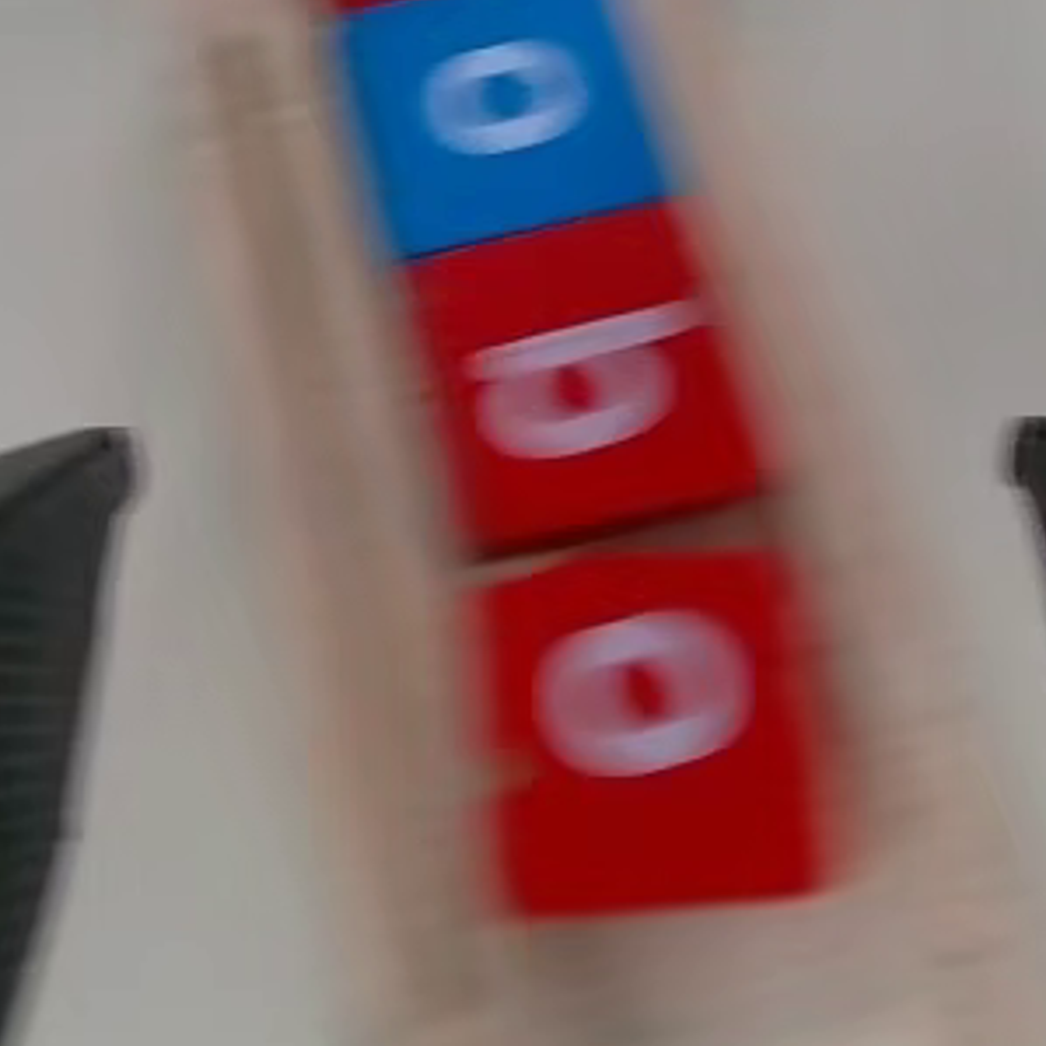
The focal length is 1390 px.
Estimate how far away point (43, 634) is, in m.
0.081
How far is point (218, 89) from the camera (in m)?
0.157
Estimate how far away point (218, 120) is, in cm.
15.6
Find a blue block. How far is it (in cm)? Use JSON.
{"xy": [498, 96], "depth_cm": 14.1}
